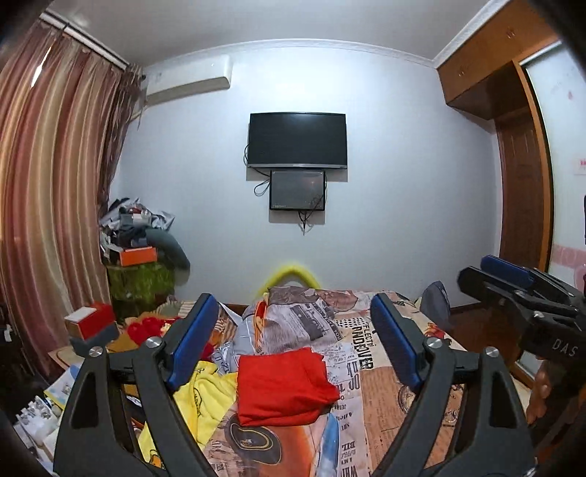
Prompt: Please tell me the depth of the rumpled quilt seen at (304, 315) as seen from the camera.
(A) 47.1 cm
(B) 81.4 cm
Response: (B)

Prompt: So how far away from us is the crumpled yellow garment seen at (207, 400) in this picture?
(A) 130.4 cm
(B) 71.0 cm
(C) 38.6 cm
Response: (C)

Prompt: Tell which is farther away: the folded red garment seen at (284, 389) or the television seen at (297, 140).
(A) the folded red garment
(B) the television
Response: (B)

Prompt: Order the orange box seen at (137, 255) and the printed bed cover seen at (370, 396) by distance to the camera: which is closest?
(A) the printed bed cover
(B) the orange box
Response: (A)

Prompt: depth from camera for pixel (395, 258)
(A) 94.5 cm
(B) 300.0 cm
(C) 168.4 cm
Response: (C)

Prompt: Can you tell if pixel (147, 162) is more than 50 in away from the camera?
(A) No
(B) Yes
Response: (B)

